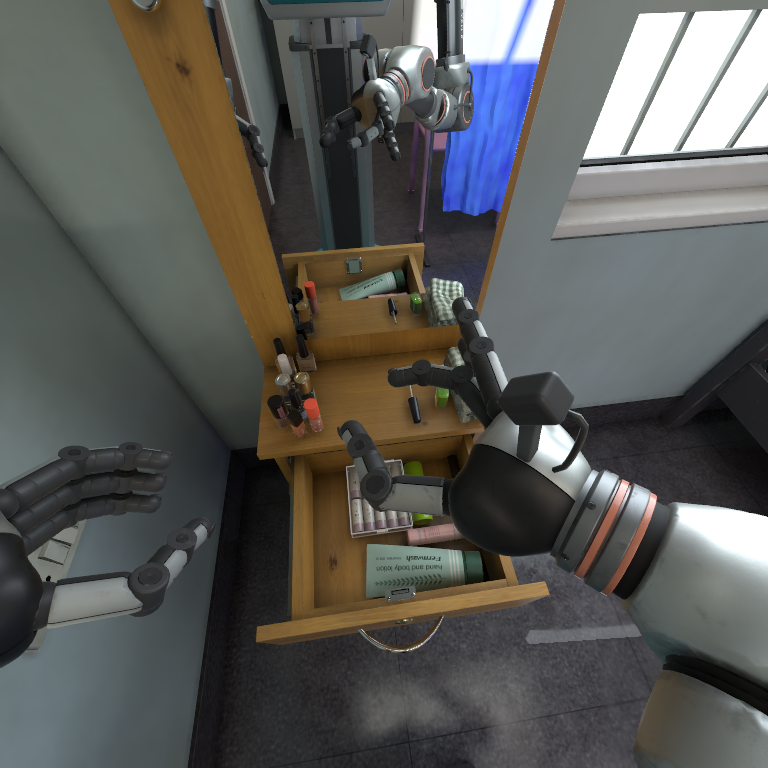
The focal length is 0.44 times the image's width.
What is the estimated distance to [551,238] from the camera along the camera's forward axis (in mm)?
687

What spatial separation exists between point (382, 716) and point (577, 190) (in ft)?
4.059

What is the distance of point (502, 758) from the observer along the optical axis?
0.807 m

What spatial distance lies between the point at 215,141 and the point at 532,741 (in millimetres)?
1269

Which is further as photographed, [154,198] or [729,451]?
[729,451]

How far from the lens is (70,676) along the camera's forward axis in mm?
479

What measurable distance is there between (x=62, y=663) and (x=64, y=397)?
352 millimetres

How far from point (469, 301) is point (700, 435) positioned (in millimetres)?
1490

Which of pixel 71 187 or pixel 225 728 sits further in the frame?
pixel 225 728

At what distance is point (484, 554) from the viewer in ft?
1.828

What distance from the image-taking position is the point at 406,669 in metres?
0.903

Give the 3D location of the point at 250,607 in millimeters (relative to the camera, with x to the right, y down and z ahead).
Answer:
(-367, 614, 986)

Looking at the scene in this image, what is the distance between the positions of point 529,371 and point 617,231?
41.9cm

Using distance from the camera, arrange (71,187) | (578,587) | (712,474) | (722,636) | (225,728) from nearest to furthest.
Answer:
(722,636) < (71,187) < (225,728) < (578,587) < (712,474)

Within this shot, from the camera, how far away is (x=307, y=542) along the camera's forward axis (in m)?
0.528

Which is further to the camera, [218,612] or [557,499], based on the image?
[218,612]

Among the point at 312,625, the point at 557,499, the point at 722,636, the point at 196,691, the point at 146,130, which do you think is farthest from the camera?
the point at 196,691

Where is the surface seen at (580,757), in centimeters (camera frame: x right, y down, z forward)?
(44.2, 84.0, 80.7)

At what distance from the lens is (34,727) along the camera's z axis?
0.424 m

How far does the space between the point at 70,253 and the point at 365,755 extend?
1164 mm

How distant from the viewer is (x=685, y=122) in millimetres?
2205

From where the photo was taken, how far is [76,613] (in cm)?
19.4

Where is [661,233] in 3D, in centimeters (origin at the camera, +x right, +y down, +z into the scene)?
(54.7, -29.7, 70.7)
